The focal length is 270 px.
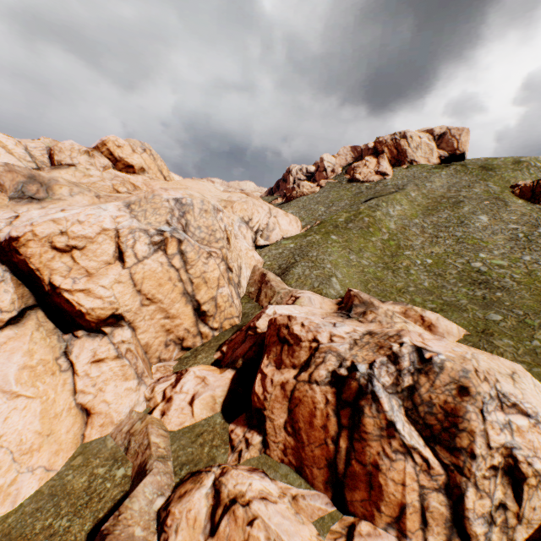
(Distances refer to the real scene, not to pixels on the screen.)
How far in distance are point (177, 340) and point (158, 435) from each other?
9559 mm

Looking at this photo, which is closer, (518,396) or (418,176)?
(518,396)

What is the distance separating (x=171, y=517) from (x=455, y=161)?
9932 centimetres

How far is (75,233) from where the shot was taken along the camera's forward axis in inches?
798

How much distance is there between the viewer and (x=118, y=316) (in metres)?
21.3

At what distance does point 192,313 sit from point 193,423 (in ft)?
33.9

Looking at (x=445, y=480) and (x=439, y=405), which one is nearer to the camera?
(x=445, y=480)

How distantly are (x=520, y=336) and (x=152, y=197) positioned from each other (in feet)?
116

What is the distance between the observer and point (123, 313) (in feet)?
70.7

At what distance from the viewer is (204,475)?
14383 millimetres

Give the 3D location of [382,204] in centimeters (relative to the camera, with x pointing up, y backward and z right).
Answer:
(1324, -5466, 2263)

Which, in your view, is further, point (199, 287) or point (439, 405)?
point (199, 287)

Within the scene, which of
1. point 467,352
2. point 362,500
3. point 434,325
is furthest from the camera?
point 434,325

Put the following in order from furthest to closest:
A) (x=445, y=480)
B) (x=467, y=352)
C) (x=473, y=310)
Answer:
1. (x=473, y=310)
2. (x=467, y=352)
3. (x=445, y=480)

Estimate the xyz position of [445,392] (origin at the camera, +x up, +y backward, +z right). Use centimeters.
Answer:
(-604, -1338, 864)

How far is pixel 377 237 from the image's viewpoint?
4622 centimetres

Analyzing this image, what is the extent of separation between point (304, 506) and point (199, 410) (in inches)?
365

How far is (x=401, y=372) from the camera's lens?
1471cm

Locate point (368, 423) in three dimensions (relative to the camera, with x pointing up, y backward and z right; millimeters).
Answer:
(-7505, -13305, 4802)

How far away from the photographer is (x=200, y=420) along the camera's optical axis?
18.9m

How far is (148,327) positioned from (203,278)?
21.6ft

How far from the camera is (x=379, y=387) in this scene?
14.0 metres

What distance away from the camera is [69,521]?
13469 millimetres
